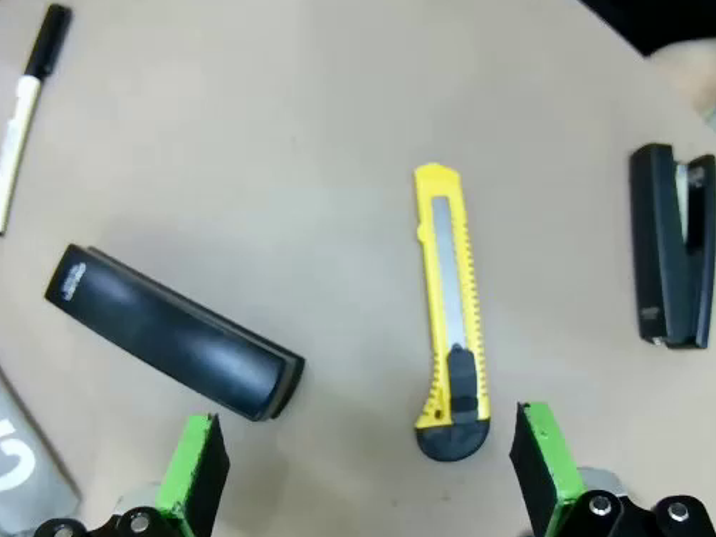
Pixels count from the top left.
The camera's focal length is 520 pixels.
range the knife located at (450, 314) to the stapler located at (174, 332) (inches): 5.1
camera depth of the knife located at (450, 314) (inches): 9.8
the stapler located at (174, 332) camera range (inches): 7.9
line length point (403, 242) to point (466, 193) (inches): 1.7
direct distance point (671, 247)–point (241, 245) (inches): 9.1
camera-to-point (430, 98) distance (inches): 10.6
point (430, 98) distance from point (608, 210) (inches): 4.8
